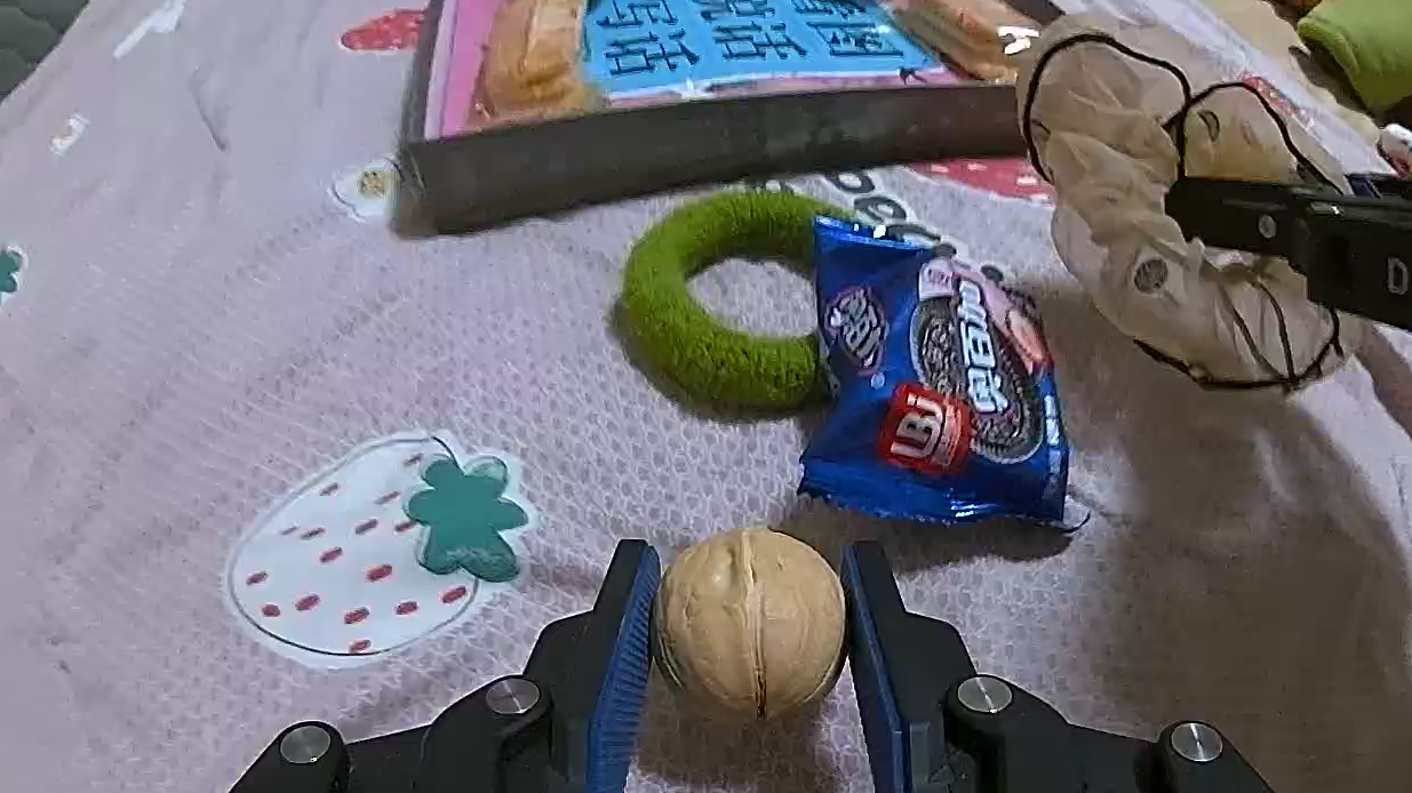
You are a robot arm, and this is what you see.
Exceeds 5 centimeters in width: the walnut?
no

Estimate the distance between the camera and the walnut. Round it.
10 centimeters

